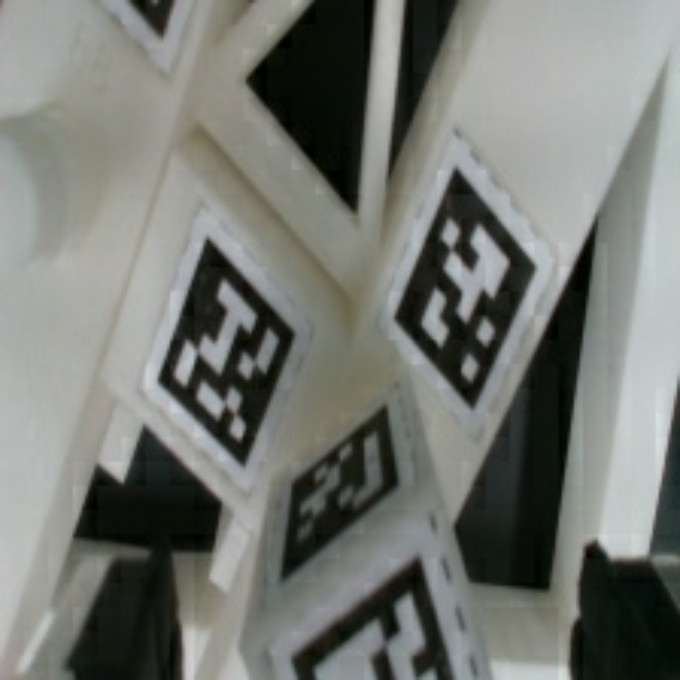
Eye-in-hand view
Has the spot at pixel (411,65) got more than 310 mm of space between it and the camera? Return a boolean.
false

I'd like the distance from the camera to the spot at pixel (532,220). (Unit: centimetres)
about 9.1 cm

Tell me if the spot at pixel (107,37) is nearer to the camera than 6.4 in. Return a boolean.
true

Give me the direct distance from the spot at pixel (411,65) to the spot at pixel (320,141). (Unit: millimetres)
about 38 mm

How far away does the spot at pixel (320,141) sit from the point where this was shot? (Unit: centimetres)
about 18.4 cm

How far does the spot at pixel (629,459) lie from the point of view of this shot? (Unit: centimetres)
about 17.8 cm

